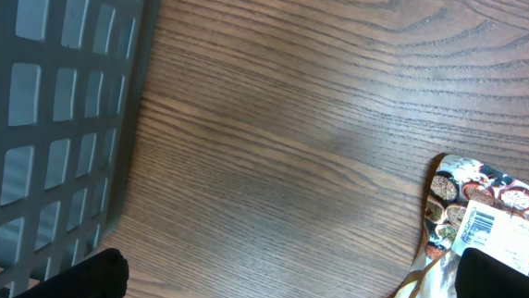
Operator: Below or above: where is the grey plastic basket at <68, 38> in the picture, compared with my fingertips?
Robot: Above.
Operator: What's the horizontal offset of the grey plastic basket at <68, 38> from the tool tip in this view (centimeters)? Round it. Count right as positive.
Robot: -11
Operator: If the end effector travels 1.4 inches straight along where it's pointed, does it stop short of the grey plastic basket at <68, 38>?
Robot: Yes.
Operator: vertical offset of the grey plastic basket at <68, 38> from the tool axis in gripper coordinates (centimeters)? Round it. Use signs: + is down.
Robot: -6
